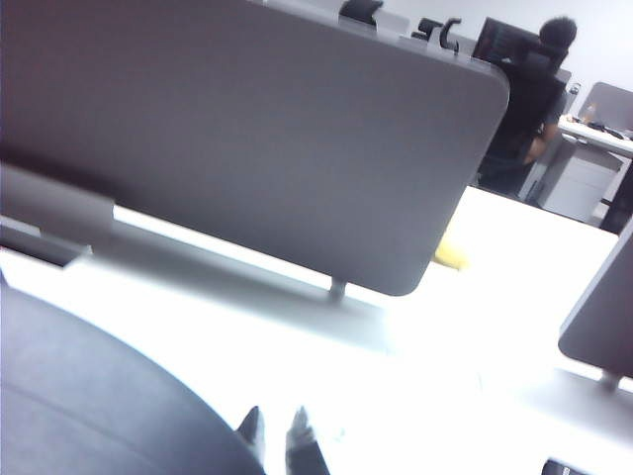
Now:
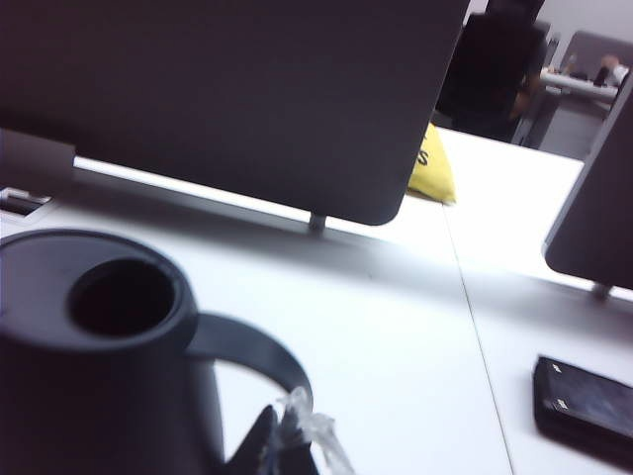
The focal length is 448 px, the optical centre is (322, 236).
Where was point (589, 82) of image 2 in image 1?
[607, 133]
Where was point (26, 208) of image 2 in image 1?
[63, 258]
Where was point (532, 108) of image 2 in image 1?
[547, 154]
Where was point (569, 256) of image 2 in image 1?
[583, 344]
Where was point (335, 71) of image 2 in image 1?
[370, 156]
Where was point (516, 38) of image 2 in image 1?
[537, 87]
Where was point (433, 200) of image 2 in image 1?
[449, 266]
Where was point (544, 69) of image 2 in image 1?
[562, 117]
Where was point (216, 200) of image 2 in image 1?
[241, 257]
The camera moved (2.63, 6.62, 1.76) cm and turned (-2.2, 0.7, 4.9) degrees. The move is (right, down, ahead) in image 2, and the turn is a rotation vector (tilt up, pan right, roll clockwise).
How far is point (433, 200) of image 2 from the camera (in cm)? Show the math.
Same point in image 1: (449, 266)
Lens distortion: small
Without the rotation = (449, 266) rotated by (2.2, -0.7, -4.9) degrees = (444, 238)
Disparity in y = 238 - 200 = 38 px
Pixels from centre = 238 - 236 = 2 px
Depth = (focal length * move down - pixels from centre * move ahead) / disparity = (448 * 6.62 - 2 * 1.76) / 38 = (2965.76 - 3.52) / 38 = 2962.24 / 38 = 78.0 cm
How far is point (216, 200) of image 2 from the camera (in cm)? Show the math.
Same point in image 1: (241, 257)
Lens distortion: small
Without the rotation = (241, 257) rotated by (2.2, -0.7, -4.9) degrees = (237, 247)
Disparity in y = 247 - 200 = 47 px
Pixels from centre = 247 - 236 = 11 px
Depth = (focal length * move down - pixels from centre * move ahead) / disparity = (448 * 6.62 - 11 * 1.76) / 47 = (2965.76 - 19.36) / 47 = 2946.4 / 47 = 62.7 cm
